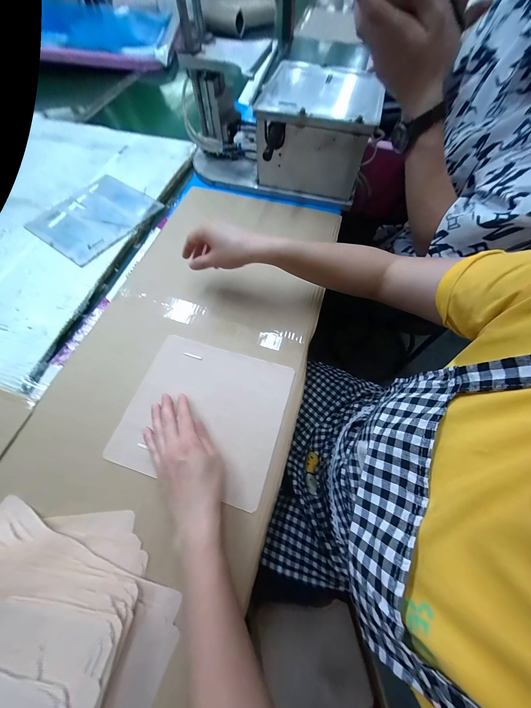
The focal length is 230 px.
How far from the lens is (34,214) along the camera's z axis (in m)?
0.49

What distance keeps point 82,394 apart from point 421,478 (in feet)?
1.47

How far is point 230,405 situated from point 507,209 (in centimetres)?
46.8

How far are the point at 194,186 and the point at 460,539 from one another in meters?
0.72

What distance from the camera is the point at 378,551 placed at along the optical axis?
0.20 metres

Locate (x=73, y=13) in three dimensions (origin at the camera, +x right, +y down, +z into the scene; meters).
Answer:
(-0.863, -1.529, 1.031)

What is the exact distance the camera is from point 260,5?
1.08 meters

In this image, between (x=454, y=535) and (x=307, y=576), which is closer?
(x=454, y=535)

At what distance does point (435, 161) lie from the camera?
0.35 meters

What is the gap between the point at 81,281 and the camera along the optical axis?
0.41m

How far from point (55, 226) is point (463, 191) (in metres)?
0.78

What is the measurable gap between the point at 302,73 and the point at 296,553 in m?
0.96

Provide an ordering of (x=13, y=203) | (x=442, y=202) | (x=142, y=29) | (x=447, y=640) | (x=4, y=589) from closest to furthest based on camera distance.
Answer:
(x=447, y=640)
(x=4, y=589)
(x=442, y=202)
(x=13, y=203)
(x=142, y=29)

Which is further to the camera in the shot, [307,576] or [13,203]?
[13,203]

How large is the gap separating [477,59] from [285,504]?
952mm

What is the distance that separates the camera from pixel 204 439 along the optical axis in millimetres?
295

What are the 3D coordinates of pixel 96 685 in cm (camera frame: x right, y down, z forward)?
(-13.9, 27.2, 18.9)

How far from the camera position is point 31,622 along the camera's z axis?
202mm

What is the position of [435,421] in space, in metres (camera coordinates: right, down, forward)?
(0.150, 0.059, 0.203)

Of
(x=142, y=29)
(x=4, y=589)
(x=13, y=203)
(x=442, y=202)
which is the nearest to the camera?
(x=4, y=589)

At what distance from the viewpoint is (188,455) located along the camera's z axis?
0.847 feet

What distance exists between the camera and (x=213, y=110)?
19.63 inches
